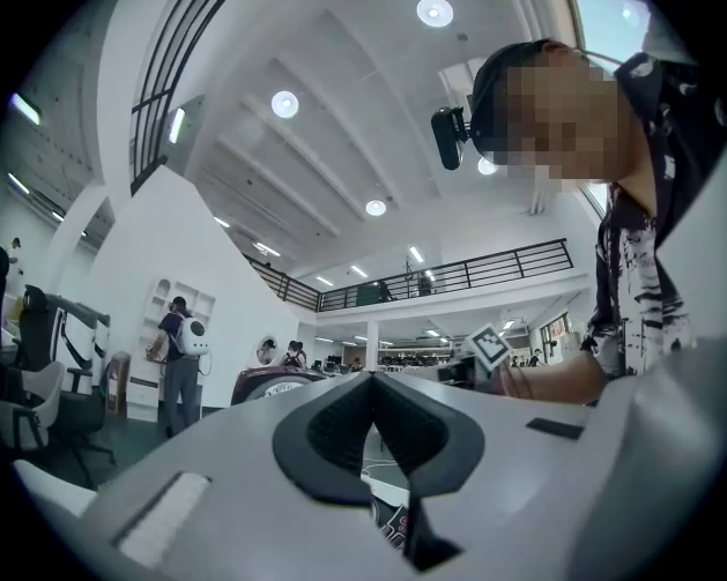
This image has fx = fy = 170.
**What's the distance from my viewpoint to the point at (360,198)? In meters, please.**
Approx. 5.67 m

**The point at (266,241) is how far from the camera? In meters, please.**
Approx. 7.38 m

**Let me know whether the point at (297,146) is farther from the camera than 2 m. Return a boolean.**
True

